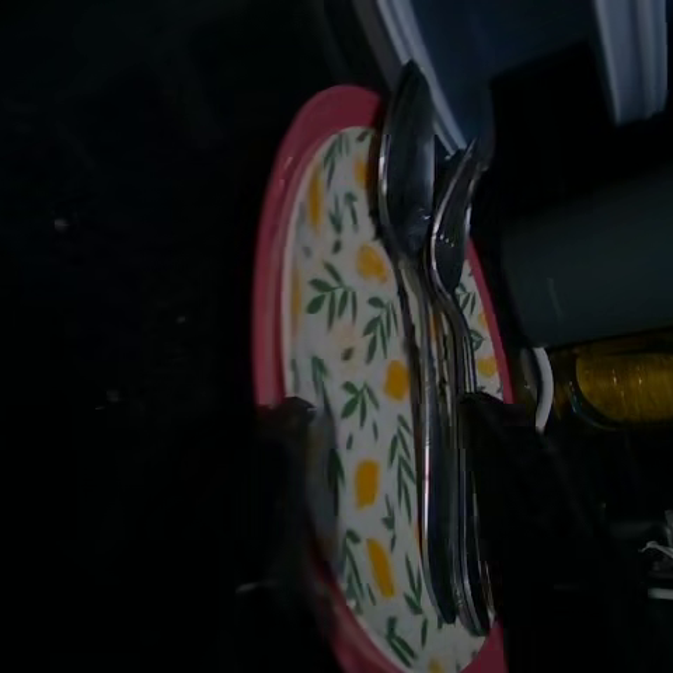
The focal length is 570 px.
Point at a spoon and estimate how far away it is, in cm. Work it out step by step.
Pixel: (405, 164)
Endpoints: (401, 72), (430, 596)
Span in pixels = √((430 - 401)² + (596 - 72)²) = 525 px
Real span ≈ 17.1 cm
Depth = focal length × real span / span in pixels = 570 × 17.1 / 525 = 18.6 cm
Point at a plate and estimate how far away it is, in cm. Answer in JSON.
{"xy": [328, 340], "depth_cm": 15.7}
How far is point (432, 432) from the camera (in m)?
0.187
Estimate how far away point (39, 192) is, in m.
0.101
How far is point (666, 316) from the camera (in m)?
0.418
